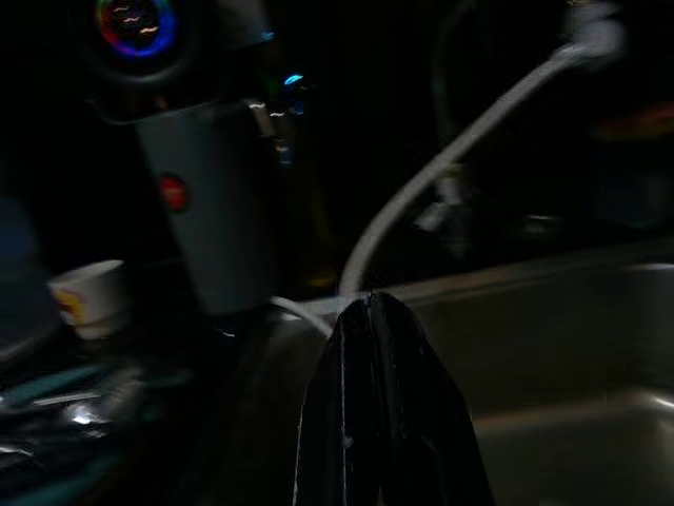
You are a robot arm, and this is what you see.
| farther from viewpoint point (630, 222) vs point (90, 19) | point (630, 222) |
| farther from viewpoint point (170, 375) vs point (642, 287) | point (642, 287) |
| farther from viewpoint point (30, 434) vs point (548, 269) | point (548, 269) |
